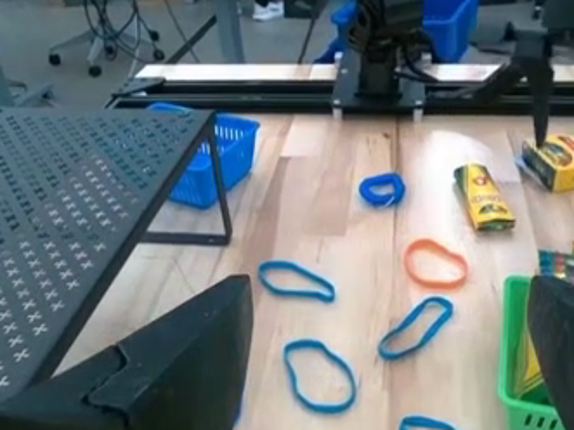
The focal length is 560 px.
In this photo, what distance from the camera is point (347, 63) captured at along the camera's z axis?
0.816 metres

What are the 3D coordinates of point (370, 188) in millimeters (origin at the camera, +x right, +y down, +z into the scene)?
(91, -29, 603)

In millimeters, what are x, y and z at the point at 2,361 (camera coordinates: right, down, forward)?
(-128, 66, 268)

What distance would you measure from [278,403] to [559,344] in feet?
1.084

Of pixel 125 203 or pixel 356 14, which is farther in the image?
pixel 356 14

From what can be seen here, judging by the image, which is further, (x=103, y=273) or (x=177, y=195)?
(x=177, y=195)

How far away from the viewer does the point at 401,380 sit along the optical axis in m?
0.401

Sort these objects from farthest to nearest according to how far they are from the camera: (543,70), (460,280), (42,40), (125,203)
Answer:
1. (42,40)
2. (460,280)
3. (543,70)
4. (125,203)

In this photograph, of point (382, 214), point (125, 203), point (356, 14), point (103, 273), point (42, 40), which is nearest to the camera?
point (103, 273)

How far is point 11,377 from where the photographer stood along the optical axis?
26.1cm

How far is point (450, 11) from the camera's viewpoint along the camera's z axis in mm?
2008

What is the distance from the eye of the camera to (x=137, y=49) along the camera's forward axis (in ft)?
10.552

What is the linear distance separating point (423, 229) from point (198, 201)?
0.234 meters

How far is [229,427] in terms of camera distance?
0.311 feet

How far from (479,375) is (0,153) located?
387 mm

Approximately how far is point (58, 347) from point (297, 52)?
2738mm

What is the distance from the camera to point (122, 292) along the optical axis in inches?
20.18

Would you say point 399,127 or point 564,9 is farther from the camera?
point 399,127

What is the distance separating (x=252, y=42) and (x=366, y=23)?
250.9 centimetres

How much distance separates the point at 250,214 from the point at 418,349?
241 millimetres

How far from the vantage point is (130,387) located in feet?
0.219

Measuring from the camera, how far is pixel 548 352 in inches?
3.71

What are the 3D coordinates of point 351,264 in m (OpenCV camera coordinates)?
(0.060, 0.045, 0.510)
